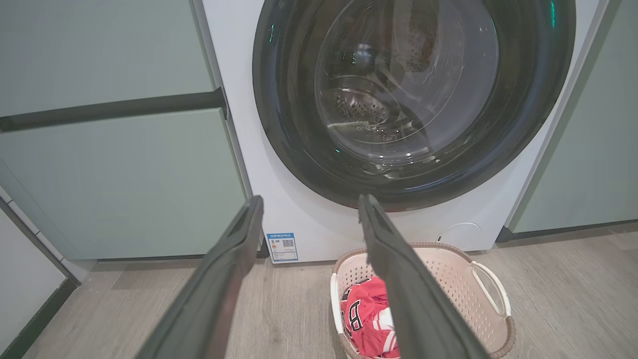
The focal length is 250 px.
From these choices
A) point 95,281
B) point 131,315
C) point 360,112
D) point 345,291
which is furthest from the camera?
point 95,281

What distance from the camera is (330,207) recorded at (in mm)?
559

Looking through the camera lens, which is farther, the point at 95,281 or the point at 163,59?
the point at 95,281

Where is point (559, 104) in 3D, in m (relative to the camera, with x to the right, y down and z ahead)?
(0.469, -0.133, 0.453)

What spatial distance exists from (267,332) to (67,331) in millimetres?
544

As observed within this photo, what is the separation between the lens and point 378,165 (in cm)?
49.3

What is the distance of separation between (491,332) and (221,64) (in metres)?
0.64

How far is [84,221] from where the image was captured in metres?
0.59

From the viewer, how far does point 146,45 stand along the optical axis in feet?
1.21

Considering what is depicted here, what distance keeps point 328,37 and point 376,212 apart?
36.3 cm

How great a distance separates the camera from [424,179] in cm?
47.5

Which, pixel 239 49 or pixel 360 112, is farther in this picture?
pixel 360 112

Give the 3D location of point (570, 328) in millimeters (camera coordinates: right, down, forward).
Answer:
(549, 337, 494)

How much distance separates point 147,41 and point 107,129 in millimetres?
197

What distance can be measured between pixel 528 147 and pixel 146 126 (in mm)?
731

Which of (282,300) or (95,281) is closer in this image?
(282,300)

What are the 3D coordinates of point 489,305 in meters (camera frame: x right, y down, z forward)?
(0.312, 0.241, 0.432)

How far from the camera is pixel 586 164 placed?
50.6 cm

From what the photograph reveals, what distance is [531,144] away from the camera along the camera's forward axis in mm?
468

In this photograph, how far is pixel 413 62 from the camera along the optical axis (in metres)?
0.41

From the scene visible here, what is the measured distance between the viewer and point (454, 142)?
0.45m

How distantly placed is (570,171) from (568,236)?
1.094 feet

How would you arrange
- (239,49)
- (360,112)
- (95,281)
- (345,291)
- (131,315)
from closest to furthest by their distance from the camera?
(239,49), (360,112), (345,291), (131,315), (95,281)
